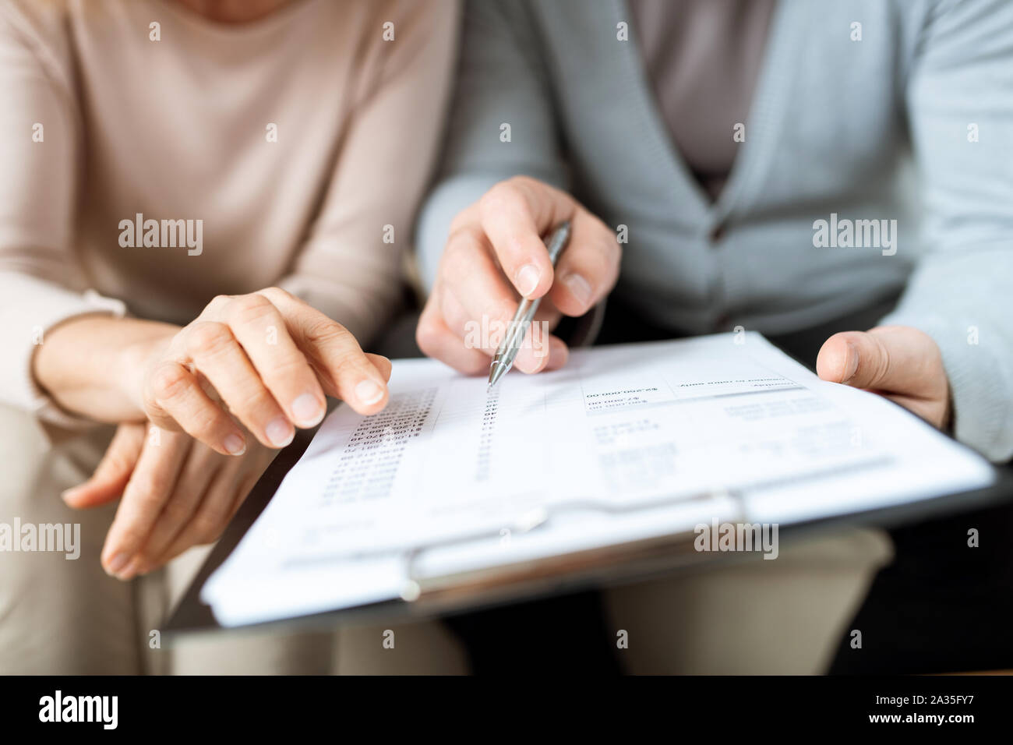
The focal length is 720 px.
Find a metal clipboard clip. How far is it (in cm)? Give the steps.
Pixel: (546, 565)
Edge pixels: (404, 586), (740, 498)
Size in pixels = √((740 − 404)² + (586 − 498)²) = 347 px
Actual size ≈ 9.2 cm
Depth = focal length × actual size ÷ size in pixels = 720 × 9.2 ÷ 347 = 19.1 cm
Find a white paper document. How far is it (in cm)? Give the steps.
Pixel: (573, 467)
Edge pixels: (208, 583), (973, 455)
Size in pixels = √((973 − 208)² + (583 − 455)²) = 776 px
Actual size ≈ 23.1 cm
Depth = focal length × actual size ÷ size in pixels = 720 × 23.1 ÷ 776 = 21.4 cm
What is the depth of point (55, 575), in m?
0.323
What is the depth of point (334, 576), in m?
0.191
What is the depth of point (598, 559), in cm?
18.9
